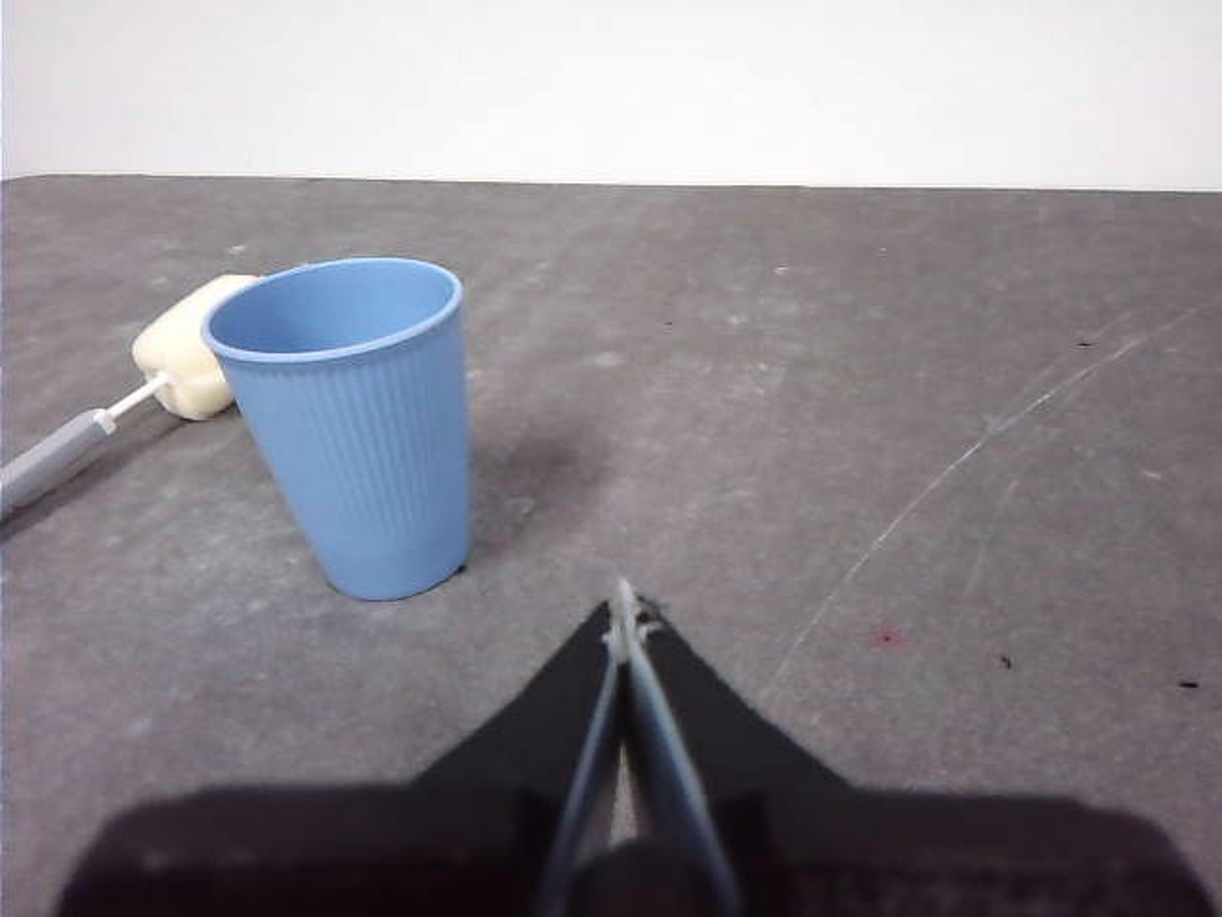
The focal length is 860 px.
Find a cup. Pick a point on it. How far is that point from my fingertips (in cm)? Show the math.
Where the fingertips would meet: pixel (625, 622), depth ≈ 13.4 cm
Cup: pixel (356, 426), depth ≈ 26.9 cm
Ahead = object depth - fingertip depth = 26.9 - 13.4 = 13.5 cm
Right of the fingertips ≈ -8.4 cm
Down from the fingertips ≈ -3.5 cm
Straight-line distance = √(ahead² + right² + down²) = √(13.5² + (-8.4)² + (-3.5)²) = 16.3 cm
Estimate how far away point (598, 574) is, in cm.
32.4
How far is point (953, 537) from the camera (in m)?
0.33
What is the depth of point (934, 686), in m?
0.27
